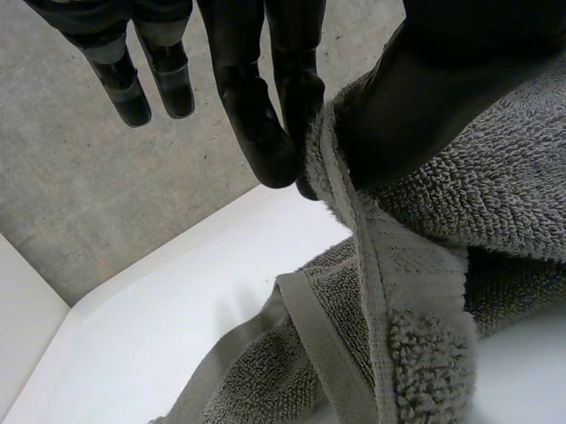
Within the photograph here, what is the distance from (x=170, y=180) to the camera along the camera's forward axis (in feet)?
2.138

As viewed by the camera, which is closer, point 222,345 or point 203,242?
point 222,345

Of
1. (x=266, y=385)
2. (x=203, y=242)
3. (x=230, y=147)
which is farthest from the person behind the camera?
(x=230, y=147)

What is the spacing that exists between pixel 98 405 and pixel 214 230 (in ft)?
1.035

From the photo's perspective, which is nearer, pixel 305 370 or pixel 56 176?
pixel 305 370

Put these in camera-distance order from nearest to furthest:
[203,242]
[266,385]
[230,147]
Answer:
[266,385]
[203,242]
[230,147]

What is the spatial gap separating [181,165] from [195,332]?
15.49 inches

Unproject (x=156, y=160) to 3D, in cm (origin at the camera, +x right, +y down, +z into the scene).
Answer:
(-23.1, -9.4, 63.7)

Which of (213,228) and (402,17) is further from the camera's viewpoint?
(402,17)

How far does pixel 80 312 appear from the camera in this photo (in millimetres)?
551

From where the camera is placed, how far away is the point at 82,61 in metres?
0.570

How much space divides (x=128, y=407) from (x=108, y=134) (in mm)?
474

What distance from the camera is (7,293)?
0.500 metres

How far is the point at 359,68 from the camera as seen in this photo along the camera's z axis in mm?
713

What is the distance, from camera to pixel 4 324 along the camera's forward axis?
1.507 ft

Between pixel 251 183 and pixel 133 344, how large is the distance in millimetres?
399

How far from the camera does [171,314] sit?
37.7 cm

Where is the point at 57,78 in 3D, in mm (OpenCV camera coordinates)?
(-367, -217, 566)

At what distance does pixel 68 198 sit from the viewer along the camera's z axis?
0.608 m

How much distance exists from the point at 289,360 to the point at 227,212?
475mm

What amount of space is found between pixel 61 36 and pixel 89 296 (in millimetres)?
433

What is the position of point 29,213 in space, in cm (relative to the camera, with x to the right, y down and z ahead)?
(-43.5, 0.3, 59.5)

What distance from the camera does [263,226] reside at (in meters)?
0.497
